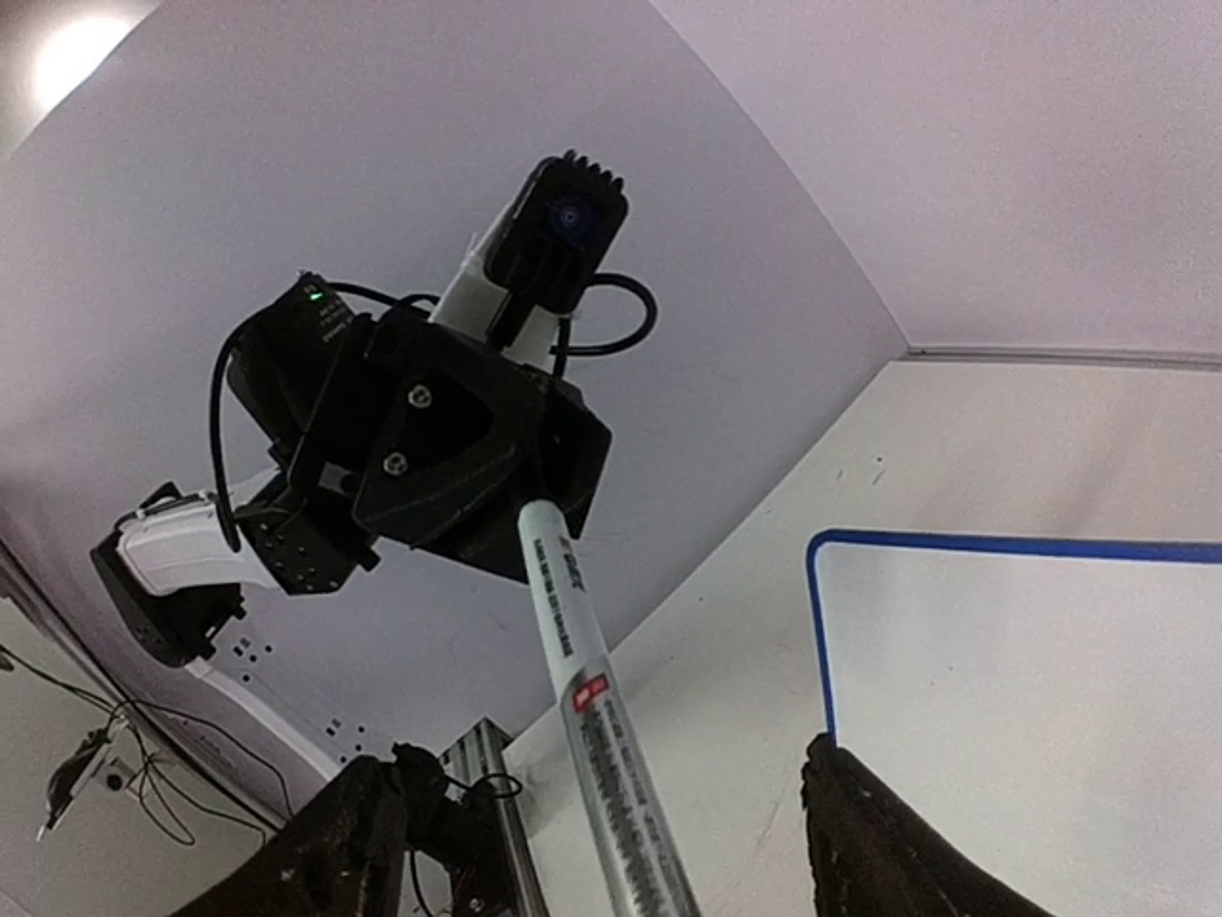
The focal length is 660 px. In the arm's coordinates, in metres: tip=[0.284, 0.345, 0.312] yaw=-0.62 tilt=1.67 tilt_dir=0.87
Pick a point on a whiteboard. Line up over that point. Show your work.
Whiteboard: at (1028, 682)
Spot straight below the gripper: (613, 787)
Gap right in the image ≈ 0.083 m
Gap up in the image ≈ 0.096 m
Image right, in the arm's axes = (cos(yaw), sin(yaw)) = (cos(-0.62), sin(-0.62)) = (0.814, -0.581)
Image up, in the arm's axes = (-sin(yaw), cos(yaw)) = (0.581, 0.814)
Move = gap right × image right + gap up × image up = 0.083 × (0.814, -0.581) + 0.096 × (0.581, 0.814) = (0.123, 0.030) m
New position = tip + move = (0.284, 0.345) + (0.123, 0.030) = (0.407, 0.375) m
Length of the move = √(0.123² + 0.030²) = 0.127 m
Lined up to begin with (within 0.02 m)? 0.127 ≥ 0.02, so no
